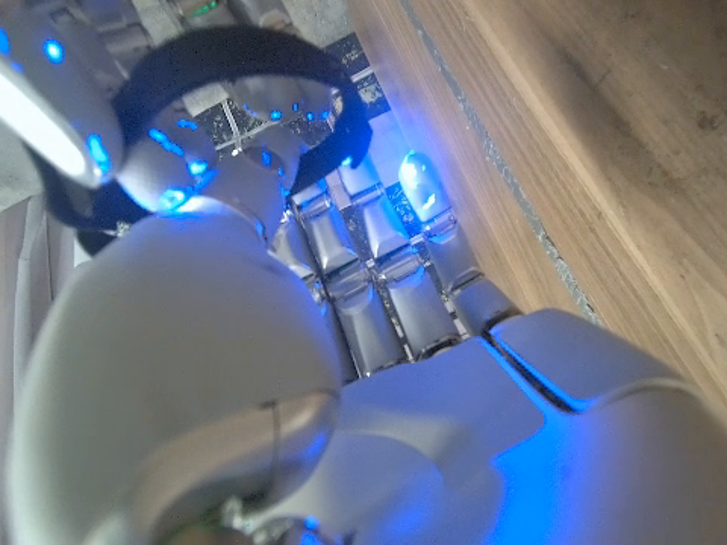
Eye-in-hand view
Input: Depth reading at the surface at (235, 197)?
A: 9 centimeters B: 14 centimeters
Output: A
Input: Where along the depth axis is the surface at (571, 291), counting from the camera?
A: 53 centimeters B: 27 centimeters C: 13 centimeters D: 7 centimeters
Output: B
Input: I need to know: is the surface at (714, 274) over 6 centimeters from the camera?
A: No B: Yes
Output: B
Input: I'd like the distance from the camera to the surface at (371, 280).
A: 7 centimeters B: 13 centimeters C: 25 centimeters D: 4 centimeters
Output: B
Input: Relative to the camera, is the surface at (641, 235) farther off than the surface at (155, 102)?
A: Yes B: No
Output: A
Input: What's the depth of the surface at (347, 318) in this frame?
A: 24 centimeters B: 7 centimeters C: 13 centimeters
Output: C
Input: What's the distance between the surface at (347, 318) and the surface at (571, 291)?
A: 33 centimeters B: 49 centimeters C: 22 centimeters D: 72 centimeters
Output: C
